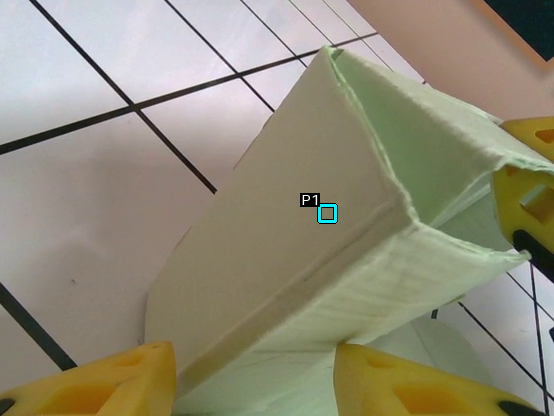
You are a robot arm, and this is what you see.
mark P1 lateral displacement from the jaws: 0.012m to the right.
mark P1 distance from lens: 0.066m.
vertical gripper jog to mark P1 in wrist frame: 0.045m up.
